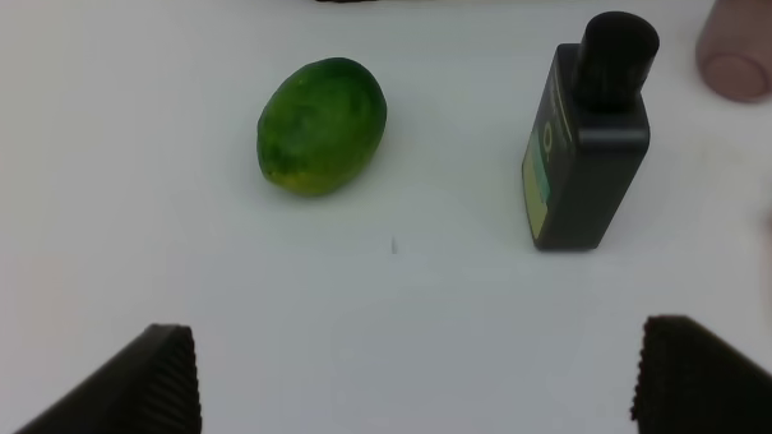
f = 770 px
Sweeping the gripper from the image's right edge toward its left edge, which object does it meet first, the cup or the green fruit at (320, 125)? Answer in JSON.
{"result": "the cup"}
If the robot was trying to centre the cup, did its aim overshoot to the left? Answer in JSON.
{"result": "yes"}
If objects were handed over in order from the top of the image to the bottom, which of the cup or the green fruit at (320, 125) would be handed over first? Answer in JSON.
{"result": "the cup"}
